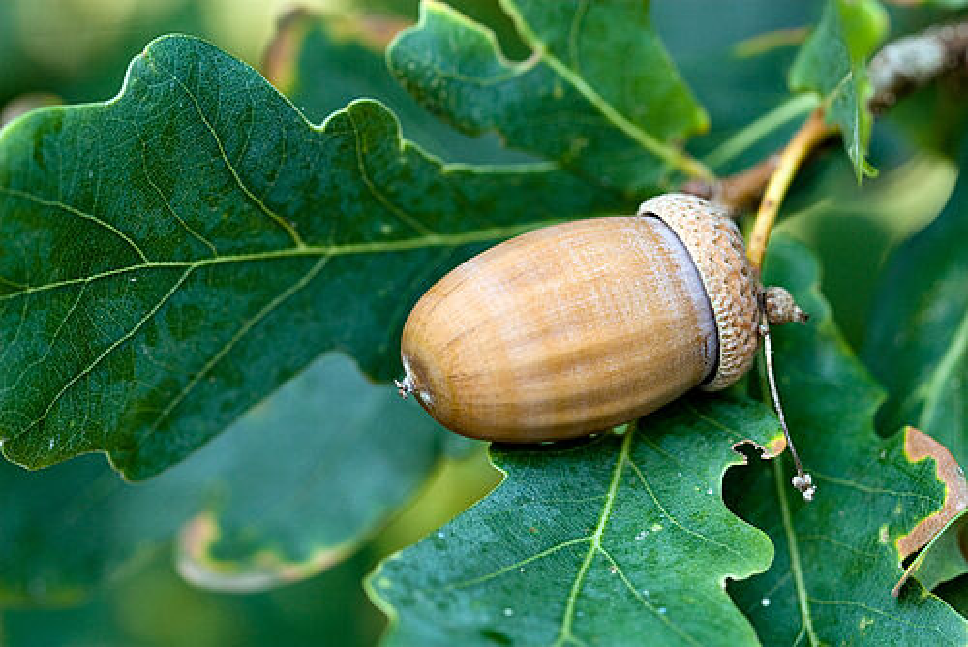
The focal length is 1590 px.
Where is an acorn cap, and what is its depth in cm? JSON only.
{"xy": [717, 277], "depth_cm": 11.7}
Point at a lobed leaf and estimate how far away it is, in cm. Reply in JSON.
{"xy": [363, 72], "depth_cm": 16.1}
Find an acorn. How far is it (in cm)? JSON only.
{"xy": [587, 322], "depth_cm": 11.3}
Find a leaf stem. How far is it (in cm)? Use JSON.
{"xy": [785, 181], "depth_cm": 12.8}
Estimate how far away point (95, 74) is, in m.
0.190
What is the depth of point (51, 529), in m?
0.159
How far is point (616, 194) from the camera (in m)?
0.137
